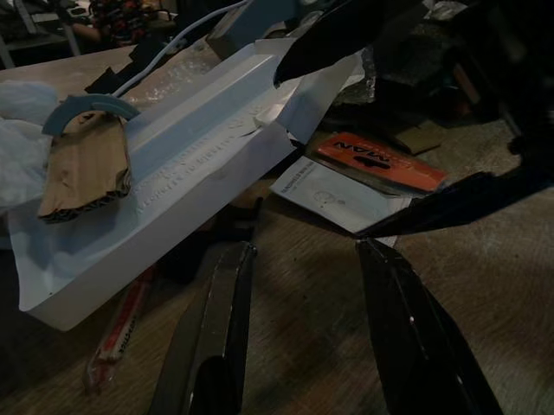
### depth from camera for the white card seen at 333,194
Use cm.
24.5 cm

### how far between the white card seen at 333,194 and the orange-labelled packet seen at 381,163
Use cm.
5.5 cm

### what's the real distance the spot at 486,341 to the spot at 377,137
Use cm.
19.2 cm

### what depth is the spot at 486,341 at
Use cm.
16.5 cm

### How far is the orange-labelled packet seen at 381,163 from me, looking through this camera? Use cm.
27.3 cm

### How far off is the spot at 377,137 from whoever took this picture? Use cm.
31.1 cm

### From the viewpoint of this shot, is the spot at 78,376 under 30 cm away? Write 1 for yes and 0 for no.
1

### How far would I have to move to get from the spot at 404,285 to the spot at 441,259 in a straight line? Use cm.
14.0 cm

